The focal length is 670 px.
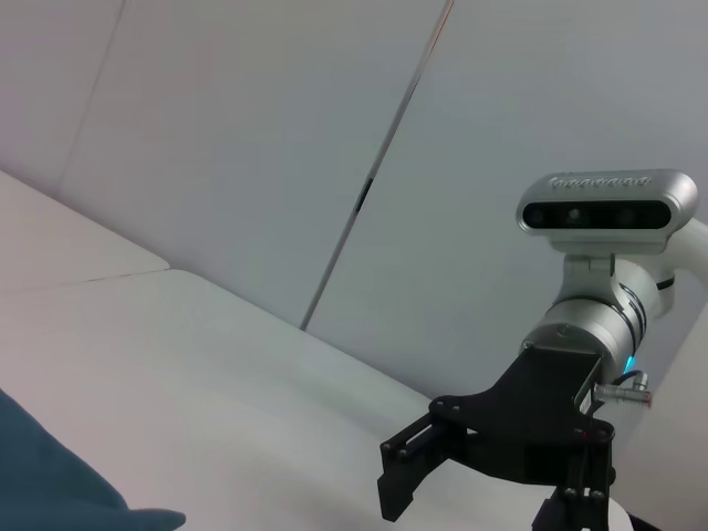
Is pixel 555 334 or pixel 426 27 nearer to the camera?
pixel 555 334

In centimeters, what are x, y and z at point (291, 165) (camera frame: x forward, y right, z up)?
(83.0, -6.8, 12.9)

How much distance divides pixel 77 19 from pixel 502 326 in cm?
66.1

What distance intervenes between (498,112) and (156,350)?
0.451 m

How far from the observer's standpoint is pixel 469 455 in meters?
0.335

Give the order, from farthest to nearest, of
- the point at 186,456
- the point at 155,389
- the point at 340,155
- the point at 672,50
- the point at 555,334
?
the point at 340,155, the point at 672,50, the point at 155,389, the point at 186,456, the point at 555,334

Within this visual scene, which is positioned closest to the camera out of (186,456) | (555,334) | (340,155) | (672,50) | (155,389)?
(555,334)

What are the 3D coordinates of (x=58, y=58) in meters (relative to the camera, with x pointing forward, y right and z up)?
(0.890, -0.377, 0.278)

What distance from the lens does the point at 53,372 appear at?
48.8 cm

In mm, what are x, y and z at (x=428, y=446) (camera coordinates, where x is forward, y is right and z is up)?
(339, 41, -88)

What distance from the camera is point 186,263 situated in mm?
876

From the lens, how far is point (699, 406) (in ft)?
2.546

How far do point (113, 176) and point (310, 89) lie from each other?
290 millimetres

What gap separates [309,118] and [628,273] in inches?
19.12

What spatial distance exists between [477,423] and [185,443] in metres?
0.233

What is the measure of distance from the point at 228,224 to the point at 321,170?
140mm

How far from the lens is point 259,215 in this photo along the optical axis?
2.780 feet

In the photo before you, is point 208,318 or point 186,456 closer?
point 186,456

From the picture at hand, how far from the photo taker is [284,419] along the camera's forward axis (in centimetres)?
57.7

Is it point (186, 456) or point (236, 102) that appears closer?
point (186, 456)

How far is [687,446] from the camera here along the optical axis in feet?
2.570

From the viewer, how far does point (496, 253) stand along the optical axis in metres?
0.780

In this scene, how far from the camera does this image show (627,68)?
0.722 m
